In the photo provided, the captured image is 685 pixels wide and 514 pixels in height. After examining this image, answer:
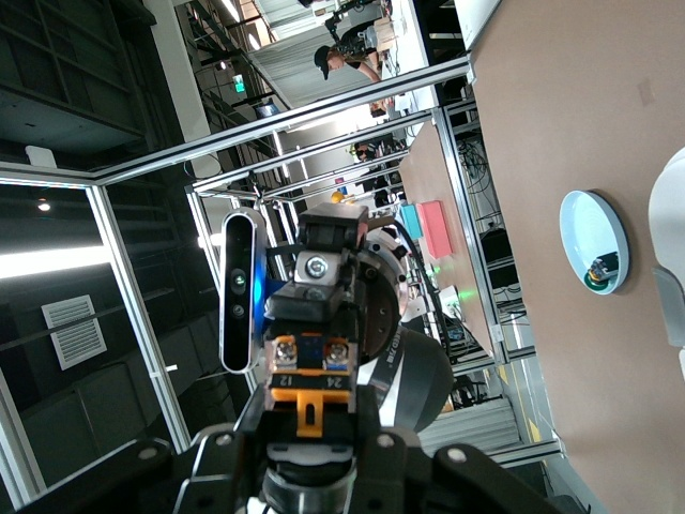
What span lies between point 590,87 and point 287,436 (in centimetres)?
70.1

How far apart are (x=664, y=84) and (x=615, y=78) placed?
0.297 ft

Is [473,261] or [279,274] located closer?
[279,274]

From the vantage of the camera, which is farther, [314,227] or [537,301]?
[537,301]

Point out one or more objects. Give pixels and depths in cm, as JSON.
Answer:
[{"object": "green cap", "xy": [596, 286], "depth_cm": 70.5}]

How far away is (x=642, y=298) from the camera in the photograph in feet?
2.04

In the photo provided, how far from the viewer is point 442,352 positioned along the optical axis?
0.29 metres

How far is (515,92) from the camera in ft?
2.95

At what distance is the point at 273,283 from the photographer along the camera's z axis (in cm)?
17.1

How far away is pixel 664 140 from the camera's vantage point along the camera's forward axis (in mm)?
498

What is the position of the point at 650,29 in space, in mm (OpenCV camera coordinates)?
(353, -266, 477)

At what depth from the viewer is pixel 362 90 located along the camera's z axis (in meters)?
1.20

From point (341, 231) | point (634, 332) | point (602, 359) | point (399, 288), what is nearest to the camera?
point (341, 231)

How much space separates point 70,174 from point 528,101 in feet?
3.90

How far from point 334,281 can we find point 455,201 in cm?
182.1

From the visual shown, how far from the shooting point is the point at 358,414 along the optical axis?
0.13 m

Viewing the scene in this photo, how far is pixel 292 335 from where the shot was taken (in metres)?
0.13

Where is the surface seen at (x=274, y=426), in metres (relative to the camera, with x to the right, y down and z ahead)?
(-0.022, 0.051, 0.126)
